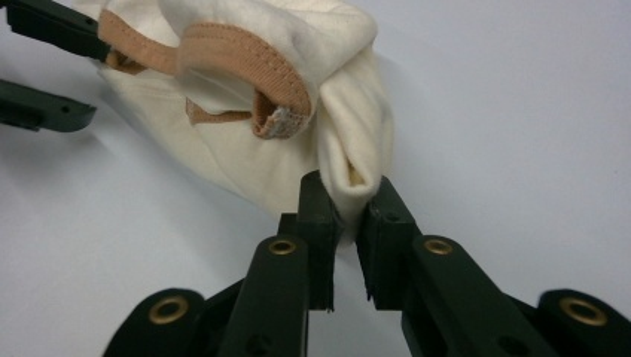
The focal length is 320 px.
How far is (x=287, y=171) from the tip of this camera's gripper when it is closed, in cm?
2.0

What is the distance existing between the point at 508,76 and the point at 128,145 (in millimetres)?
203

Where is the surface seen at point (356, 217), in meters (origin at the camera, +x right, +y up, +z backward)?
(0.011, -0.011, -0.089)

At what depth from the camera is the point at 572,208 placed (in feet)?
0.450

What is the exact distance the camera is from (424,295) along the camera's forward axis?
2.46 inches

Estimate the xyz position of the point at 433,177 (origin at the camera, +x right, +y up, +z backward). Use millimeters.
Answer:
(54, 0, -147)

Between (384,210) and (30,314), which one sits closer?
(384,210)

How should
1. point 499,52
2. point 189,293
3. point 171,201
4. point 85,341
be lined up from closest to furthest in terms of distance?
point 189,293 → point 85,341 → point 171,201 → point 499,52

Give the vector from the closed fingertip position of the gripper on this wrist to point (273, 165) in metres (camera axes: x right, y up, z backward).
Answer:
(-0.024, 0.011, -0.003)

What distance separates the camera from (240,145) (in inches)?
5.16

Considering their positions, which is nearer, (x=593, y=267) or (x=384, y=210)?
(x=384, y=210)

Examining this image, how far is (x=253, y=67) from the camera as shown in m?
0.083

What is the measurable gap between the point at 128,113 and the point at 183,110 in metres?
0.042

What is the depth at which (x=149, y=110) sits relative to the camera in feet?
0.520

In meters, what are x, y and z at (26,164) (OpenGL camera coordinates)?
(-0.143, 0.007, -0.159)

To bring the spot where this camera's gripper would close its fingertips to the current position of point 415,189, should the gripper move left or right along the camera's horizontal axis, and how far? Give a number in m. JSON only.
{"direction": "right", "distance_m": 0.036}

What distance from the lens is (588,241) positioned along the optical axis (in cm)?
13.0

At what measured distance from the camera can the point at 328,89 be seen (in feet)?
0.304

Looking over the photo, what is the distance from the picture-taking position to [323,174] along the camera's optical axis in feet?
0.304

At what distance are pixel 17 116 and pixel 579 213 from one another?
0.242m

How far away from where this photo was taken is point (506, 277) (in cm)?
12.5

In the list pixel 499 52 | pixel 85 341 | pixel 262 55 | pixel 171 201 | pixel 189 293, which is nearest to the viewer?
pixel 189 293

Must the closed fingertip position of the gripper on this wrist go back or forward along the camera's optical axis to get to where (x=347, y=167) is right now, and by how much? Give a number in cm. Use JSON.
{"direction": "back", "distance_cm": 2.3}

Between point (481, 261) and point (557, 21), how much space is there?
0.163 metres

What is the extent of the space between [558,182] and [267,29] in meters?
0.141
